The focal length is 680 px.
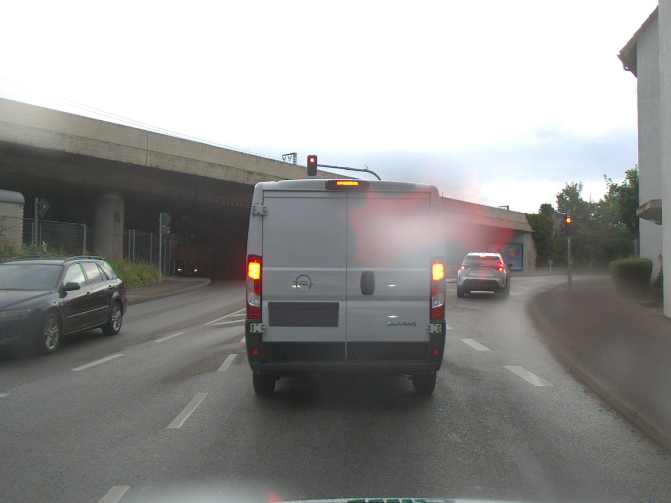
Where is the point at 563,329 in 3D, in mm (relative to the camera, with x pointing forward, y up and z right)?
(12725, -1415, 4350)

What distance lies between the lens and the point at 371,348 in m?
6.73

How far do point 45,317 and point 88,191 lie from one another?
95.6 ft

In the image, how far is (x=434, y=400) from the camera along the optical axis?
6.67 m

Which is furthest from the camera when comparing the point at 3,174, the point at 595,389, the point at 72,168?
the point at 72,168

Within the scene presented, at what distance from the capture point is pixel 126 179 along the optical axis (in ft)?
122

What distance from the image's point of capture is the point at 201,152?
37845 millimetres

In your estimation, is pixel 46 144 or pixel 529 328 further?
pixel 46 144

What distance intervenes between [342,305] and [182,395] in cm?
211

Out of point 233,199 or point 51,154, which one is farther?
point 233,199

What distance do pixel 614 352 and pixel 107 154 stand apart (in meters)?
28.7

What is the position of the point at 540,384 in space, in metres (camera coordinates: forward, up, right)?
(7.97, -1.51, 2.44)

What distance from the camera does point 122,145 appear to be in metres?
34.0

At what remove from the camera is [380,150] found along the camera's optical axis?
3601 centimetres

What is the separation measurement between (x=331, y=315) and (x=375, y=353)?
0.57m

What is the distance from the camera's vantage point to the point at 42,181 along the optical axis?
34.7m

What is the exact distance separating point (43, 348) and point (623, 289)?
17.3 m

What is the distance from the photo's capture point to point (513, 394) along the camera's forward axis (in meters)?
7.59

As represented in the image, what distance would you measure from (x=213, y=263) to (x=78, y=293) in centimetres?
6276

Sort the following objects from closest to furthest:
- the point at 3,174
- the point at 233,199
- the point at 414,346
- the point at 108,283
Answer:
the point at 414,346, the point at 108,283, the point at 3,174, the point at 233,199

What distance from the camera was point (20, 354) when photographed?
1059 cm

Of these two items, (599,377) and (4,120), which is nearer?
(599,377)

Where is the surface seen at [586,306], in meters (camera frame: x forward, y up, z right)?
(17.43, -1.38, 6.57)
